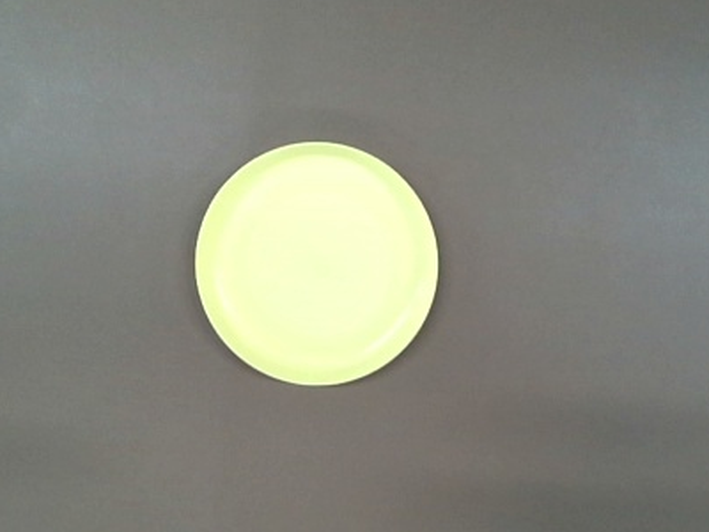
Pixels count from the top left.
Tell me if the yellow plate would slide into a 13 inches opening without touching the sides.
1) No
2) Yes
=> 2) Yes
